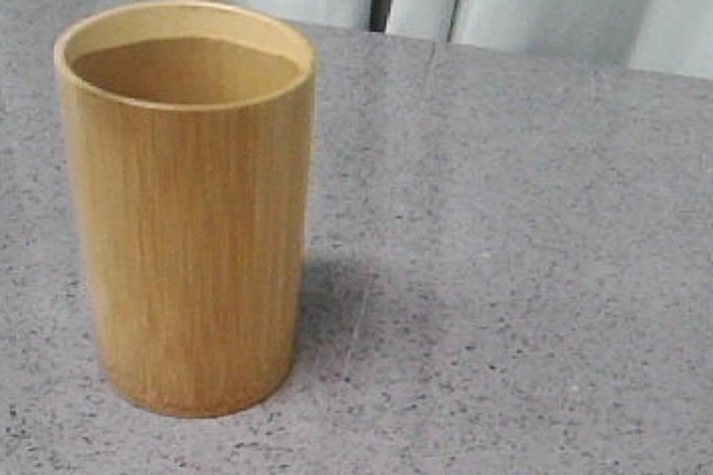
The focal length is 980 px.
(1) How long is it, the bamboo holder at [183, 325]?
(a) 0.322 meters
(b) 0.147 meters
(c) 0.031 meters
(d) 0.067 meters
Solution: b
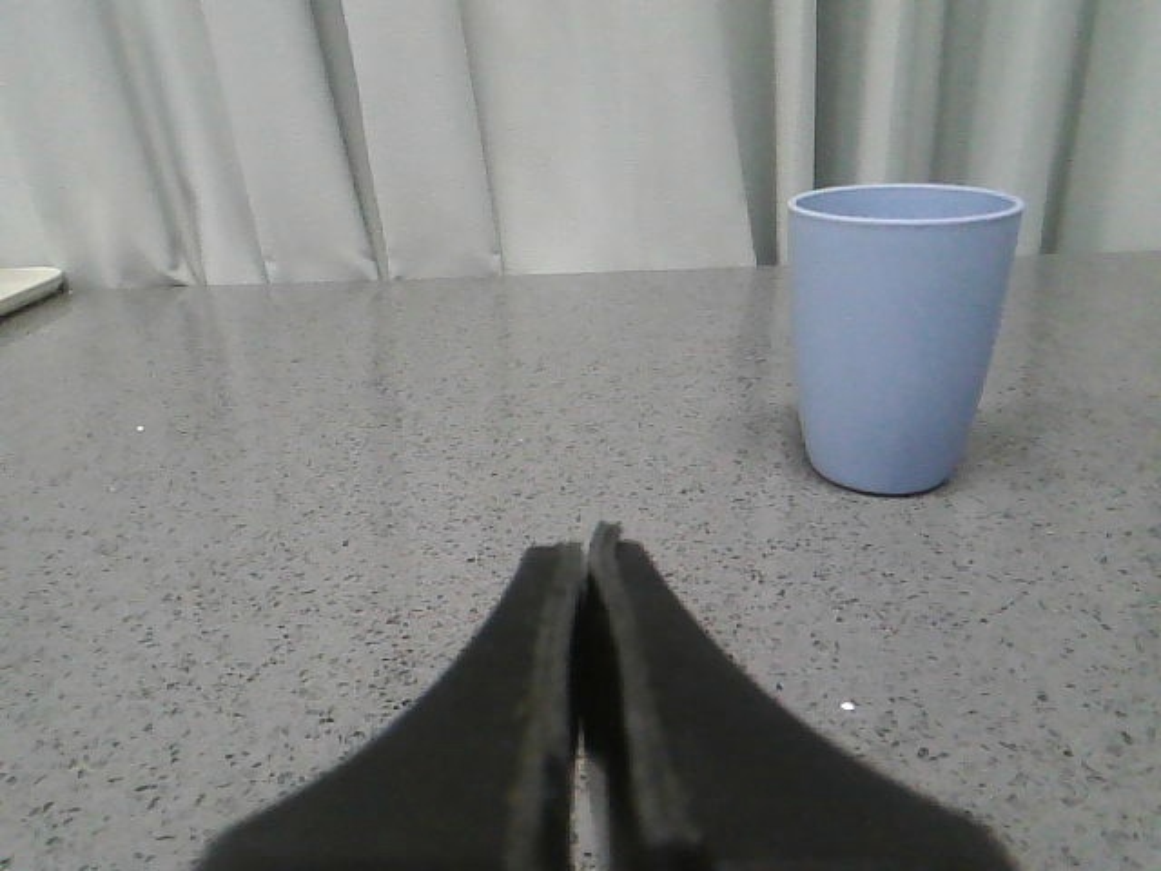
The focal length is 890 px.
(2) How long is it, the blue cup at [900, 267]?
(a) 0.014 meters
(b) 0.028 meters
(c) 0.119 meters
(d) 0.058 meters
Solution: c
